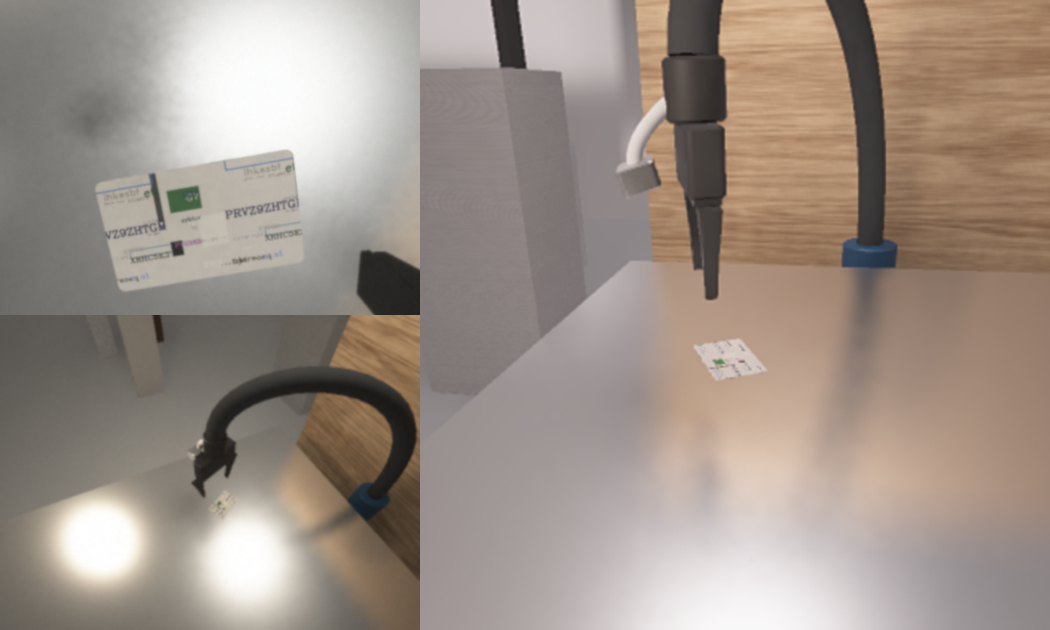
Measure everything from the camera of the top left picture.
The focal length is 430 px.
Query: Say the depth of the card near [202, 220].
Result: 19.1 cm.
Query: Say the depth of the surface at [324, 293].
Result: 20.8 cm.
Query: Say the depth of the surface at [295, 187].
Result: 19.2 cm.
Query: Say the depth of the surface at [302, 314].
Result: 21.0 cm.
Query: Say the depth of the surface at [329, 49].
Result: 18.0 cm.
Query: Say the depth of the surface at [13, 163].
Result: 17.6 cm.
